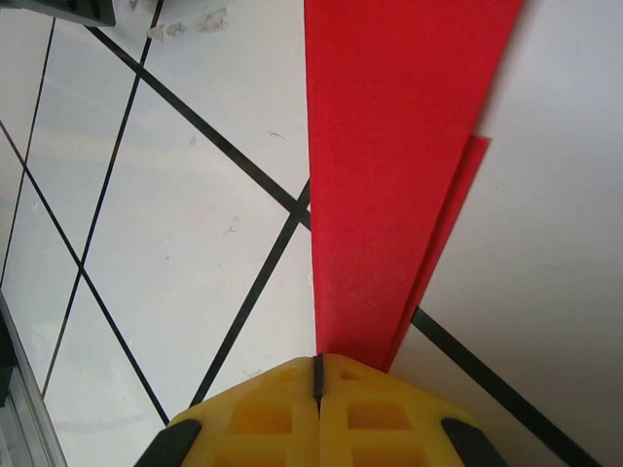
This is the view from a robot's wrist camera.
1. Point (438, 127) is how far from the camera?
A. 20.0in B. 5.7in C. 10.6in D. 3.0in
D. 3.0in
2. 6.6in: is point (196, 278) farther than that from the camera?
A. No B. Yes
A. No
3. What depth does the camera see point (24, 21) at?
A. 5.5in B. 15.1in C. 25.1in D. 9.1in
D. 9.1in
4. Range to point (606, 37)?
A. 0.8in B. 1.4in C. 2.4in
C. 2.4in
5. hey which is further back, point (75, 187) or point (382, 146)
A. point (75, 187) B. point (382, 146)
A. point (75, 187)
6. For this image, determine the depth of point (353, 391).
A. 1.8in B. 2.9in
B. 2.9in
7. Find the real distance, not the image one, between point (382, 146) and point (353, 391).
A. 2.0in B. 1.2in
A. 2.0in
